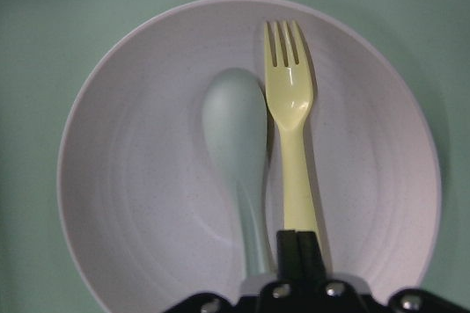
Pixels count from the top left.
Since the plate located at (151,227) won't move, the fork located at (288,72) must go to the left in the image to meet it.
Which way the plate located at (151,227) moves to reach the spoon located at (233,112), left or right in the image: right.
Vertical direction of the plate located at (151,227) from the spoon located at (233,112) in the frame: down
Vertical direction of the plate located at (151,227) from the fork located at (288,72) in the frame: down
